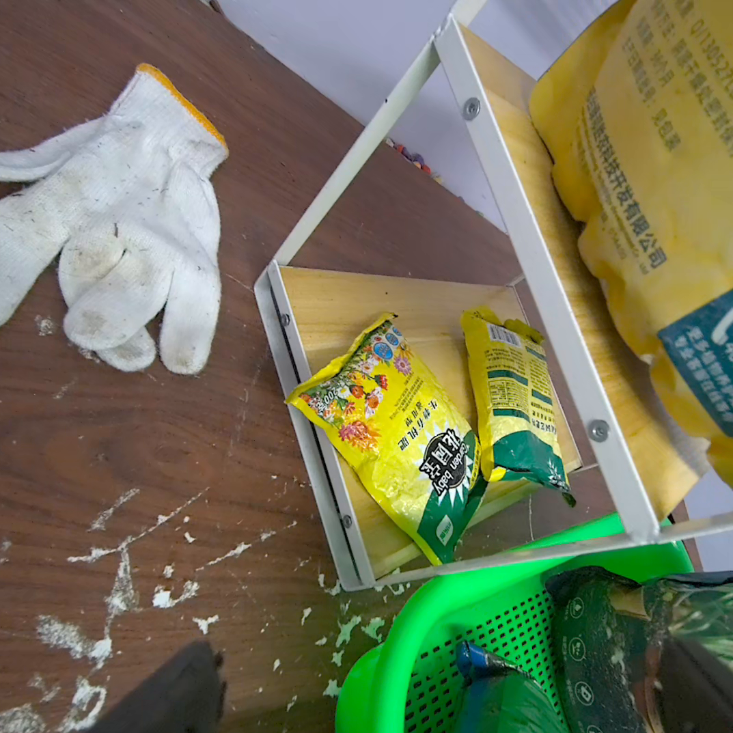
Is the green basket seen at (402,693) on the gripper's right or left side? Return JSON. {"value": "left"}
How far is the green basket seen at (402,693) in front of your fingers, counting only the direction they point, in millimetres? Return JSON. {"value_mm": 56}
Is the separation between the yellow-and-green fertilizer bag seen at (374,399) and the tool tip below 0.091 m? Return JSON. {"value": false}
